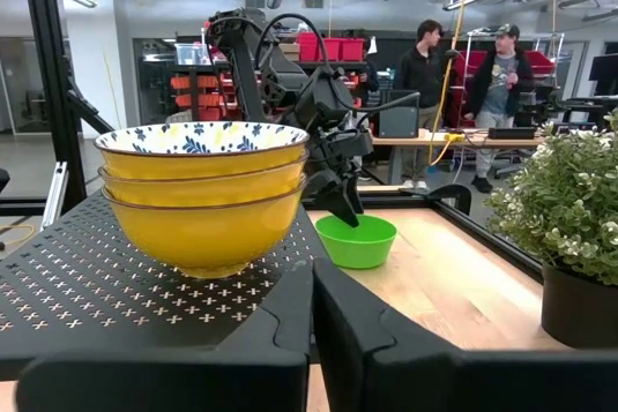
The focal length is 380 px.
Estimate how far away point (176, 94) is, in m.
3.431
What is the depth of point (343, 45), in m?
2.880
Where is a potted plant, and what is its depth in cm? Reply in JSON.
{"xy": [565, 215], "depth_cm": 32.4}
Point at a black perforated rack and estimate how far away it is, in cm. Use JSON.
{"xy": [77, 293], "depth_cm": 21.4}
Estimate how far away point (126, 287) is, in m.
0.221
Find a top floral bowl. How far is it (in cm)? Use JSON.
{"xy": [188, 142], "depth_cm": 27.5}
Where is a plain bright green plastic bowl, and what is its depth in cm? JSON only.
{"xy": [357, 246], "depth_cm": 52.2}
